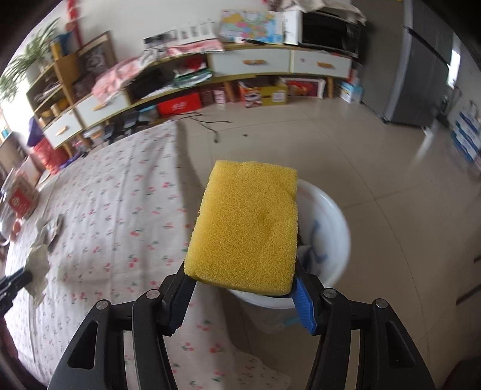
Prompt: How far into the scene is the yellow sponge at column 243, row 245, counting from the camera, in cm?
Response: Roughly 9.5 cm

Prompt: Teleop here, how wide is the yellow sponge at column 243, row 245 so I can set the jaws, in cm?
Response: Roughly 5.7 cm

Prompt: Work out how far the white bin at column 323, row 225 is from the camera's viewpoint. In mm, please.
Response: Roughly 269 mm

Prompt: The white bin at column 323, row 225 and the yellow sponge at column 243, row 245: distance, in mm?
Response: Roughly 215 mm

